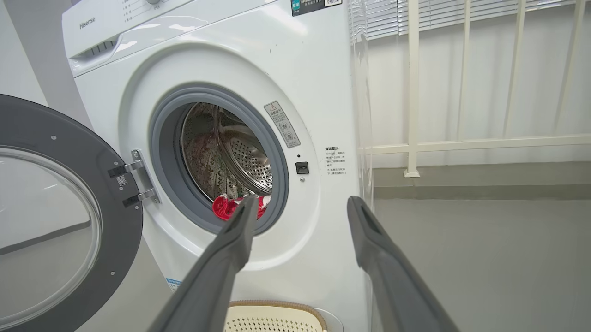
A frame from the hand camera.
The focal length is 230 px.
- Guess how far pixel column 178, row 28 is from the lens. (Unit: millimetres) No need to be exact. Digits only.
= 362
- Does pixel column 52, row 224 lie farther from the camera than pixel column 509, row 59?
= nope
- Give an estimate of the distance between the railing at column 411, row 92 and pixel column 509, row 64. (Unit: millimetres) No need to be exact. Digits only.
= 470
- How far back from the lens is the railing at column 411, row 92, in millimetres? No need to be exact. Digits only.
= 1073
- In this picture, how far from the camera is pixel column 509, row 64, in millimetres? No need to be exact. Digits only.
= 1010
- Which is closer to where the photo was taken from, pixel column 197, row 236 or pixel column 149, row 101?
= pixel column 149, row 101
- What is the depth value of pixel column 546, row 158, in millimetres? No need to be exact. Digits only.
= 1113
